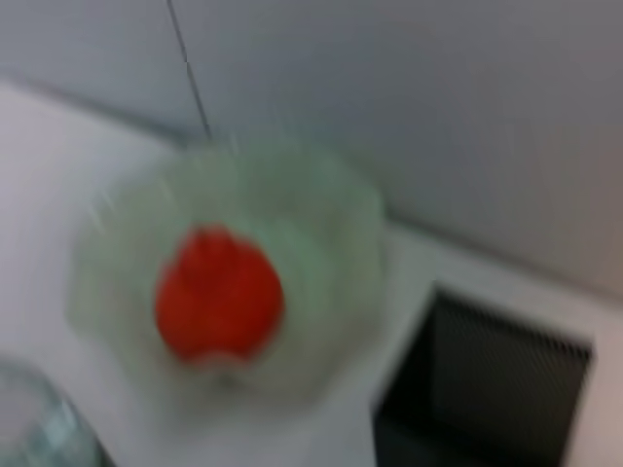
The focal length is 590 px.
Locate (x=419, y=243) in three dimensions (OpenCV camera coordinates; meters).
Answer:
(0.073, 0.006, 0.428)

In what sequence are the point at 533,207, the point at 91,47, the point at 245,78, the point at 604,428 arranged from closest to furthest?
the point at 604,428 < the point at 533,207 < the point at 245,78 < the point at 91,47

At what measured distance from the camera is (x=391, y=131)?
408mm

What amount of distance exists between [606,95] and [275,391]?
0.249 m

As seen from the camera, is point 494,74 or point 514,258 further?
point 514,258

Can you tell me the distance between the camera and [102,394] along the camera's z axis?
0.375m

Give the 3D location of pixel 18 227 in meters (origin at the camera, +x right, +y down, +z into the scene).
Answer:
(-0.249, -0.006, 0.494)

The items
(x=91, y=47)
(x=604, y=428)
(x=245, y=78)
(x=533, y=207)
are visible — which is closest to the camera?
(x=604, y=428)

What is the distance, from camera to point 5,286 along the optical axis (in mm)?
450

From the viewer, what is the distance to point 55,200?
0.514 metres

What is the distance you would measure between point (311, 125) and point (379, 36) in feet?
0.321

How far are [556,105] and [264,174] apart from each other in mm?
221

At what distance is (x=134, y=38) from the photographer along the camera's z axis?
0.517 meters

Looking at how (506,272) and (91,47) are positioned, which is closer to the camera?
(506,272)

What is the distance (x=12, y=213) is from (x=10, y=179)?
1.96 inches

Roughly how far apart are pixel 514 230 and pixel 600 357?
99 millimetres

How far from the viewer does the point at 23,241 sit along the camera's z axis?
48.1 centimetres

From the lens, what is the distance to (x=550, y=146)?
1.141 ft

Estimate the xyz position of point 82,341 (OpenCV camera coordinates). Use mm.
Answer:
(-161, 73, 407)

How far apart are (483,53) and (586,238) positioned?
0.459 feet

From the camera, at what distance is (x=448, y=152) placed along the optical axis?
0.392m

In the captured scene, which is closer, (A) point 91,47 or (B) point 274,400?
(B) point 274,400

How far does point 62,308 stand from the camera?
16.87 inches
